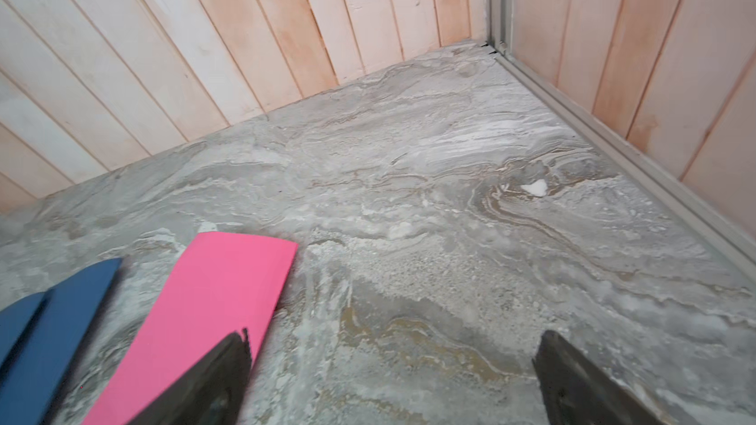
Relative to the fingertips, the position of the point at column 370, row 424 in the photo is lower.
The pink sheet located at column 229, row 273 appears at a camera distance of 0.29 metres.
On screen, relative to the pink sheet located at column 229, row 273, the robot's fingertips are lower.
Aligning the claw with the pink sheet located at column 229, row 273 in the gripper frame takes 0.16 metres to the left and 0.12 metres down.
